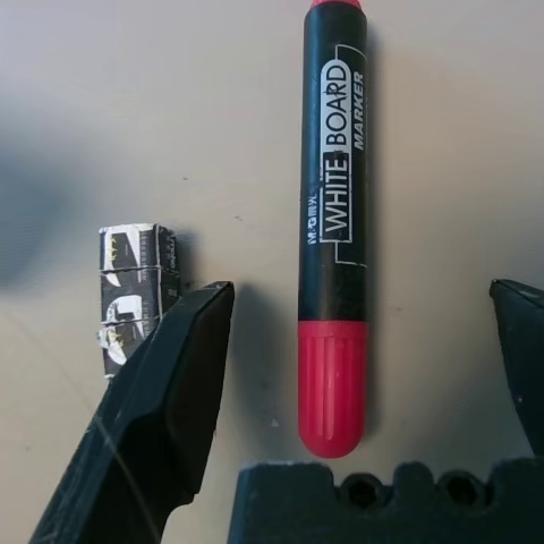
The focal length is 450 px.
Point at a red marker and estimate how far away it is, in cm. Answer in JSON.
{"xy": [332, 263], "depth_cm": 10.8}
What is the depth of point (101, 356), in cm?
12.1
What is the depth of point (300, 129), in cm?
12.8
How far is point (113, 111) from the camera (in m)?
0.136
